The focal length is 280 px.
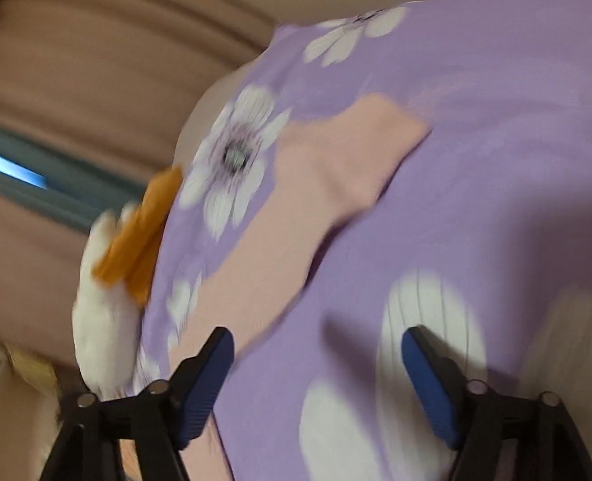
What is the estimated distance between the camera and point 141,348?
53.6cm

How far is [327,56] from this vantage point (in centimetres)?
31.1

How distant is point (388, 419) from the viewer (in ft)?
0.334

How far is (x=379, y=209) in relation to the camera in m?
0.154

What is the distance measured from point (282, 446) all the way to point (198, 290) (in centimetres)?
27.0

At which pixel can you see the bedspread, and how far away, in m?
[522, 145], 0.087 m

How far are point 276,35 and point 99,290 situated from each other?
0.581 m

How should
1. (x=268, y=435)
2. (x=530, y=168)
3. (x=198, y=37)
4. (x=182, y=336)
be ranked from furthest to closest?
(x=198, y=37), (x=182, y=336), (x=268, y=435), (x=530, y=168)

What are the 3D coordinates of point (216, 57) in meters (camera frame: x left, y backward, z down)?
(0.354, -0.968, -0.784)

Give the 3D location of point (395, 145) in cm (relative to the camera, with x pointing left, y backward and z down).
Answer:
(-5.8, -15.1, -5.8)

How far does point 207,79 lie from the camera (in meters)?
1.001

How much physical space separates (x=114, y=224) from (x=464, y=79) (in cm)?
66.1

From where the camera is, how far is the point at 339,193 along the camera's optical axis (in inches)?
6.96

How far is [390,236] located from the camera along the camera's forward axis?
14.0cm

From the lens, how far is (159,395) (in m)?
0.068

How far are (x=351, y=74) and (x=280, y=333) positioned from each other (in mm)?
247

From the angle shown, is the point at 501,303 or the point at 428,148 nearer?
the point at 501,303

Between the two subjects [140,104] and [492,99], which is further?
[140,104]
